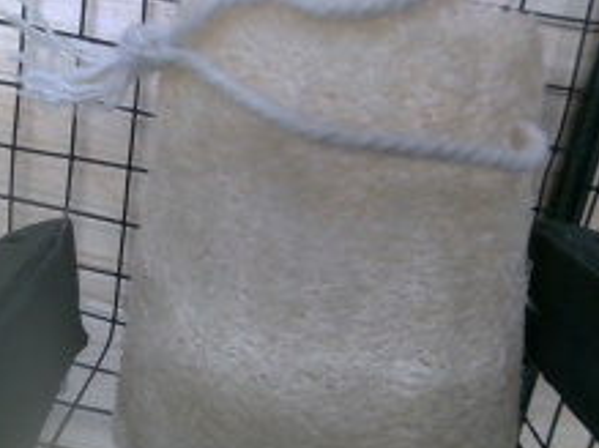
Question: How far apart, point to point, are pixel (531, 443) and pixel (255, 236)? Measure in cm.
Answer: The distance is about 11.9 centimetres.

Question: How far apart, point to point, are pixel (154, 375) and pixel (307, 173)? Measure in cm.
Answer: The distance is about 3.2 centimetres.

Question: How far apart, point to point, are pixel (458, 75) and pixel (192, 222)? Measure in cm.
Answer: The distance is about 3.4 centimetres.

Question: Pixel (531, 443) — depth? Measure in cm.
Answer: About 15.4 centimetres.

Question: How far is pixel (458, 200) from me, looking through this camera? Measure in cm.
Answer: 6.9 centimetres or so.

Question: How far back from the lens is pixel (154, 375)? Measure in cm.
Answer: It's about 7.5 centimetres away.

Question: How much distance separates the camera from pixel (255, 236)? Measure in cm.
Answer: Looks like 6.9 centimetres.

